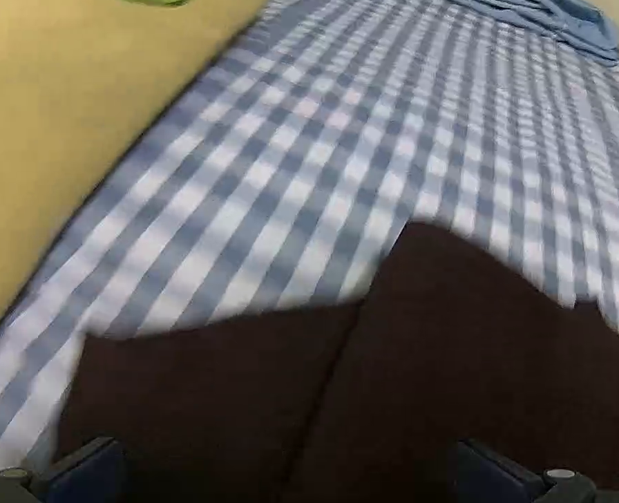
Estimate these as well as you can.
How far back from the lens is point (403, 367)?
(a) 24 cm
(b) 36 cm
(a) 24 cm
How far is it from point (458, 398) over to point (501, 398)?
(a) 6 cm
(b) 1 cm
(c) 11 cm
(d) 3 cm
(d) 3 cm
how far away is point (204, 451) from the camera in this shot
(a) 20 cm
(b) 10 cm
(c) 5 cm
(a) 20 cm
